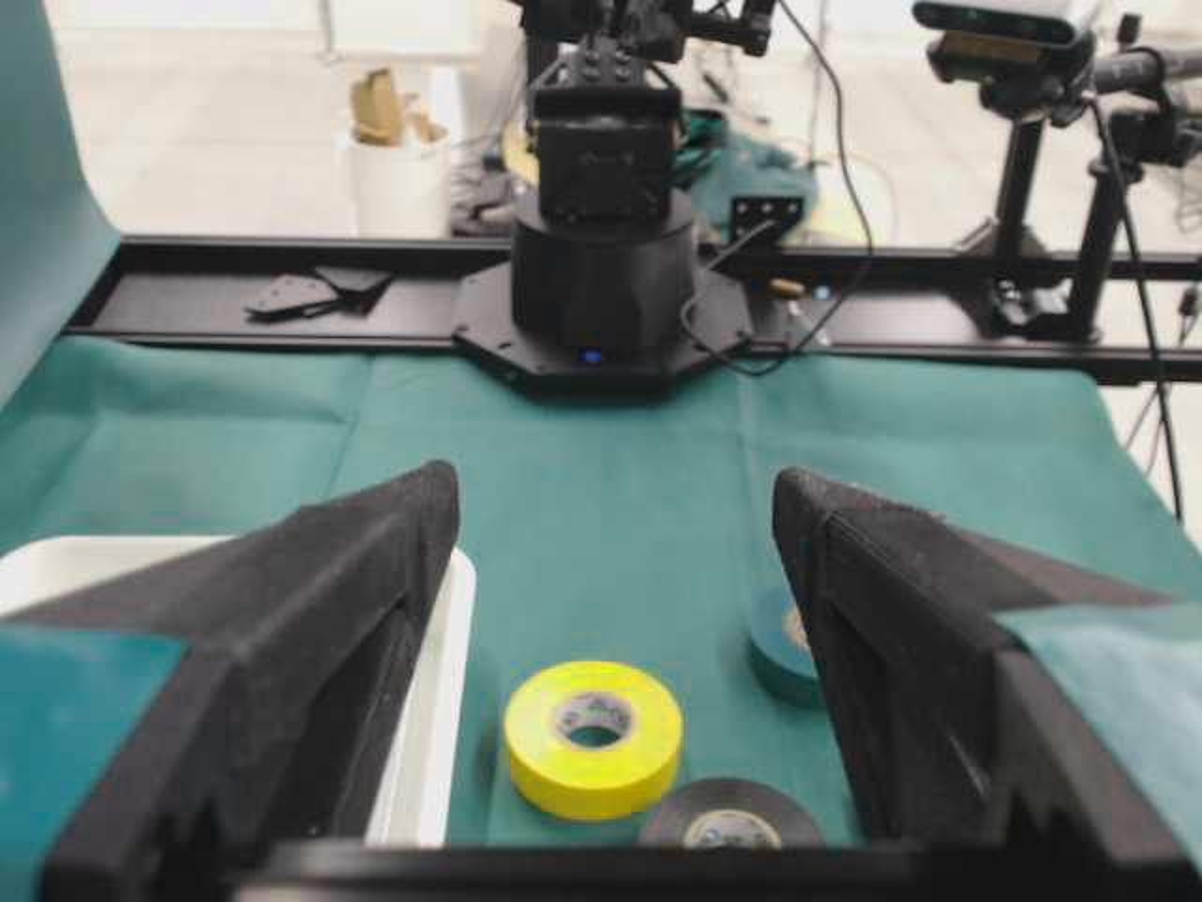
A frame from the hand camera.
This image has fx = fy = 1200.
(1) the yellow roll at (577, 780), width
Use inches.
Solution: 2.9
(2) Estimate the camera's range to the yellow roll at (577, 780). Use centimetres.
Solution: 47.7
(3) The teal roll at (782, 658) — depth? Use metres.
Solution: 0.545
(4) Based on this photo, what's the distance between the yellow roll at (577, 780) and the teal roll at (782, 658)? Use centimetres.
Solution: 12.1
